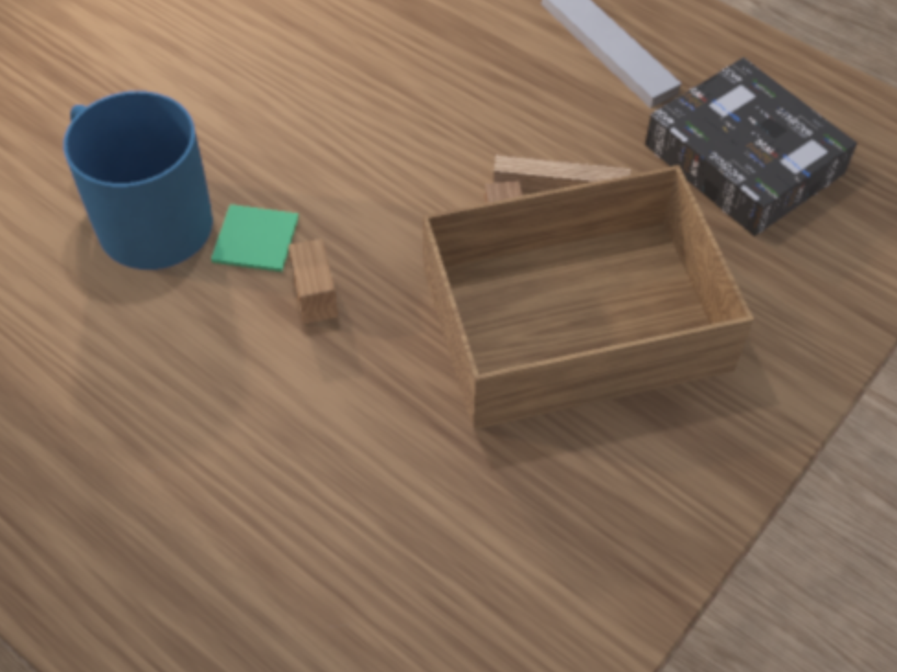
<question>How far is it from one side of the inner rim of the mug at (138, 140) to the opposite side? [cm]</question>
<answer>9.0</answer>
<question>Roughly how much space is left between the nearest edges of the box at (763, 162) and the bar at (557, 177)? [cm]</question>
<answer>4.1</answer>
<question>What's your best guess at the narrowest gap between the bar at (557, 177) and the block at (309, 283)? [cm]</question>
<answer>15.6</answer>
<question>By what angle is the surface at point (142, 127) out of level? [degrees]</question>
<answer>90</answer>
